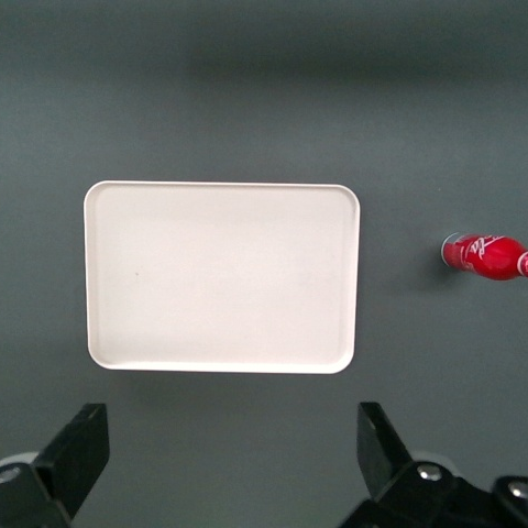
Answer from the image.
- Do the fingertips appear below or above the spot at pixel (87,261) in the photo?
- Below.
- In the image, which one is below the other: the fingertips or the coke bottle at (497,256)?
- The fingertips.
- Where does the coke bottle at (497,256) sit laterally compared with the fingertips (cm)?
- Right: 27.0 centimetres.
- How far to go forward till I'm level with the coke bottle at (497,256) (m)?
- 0.305 metres.
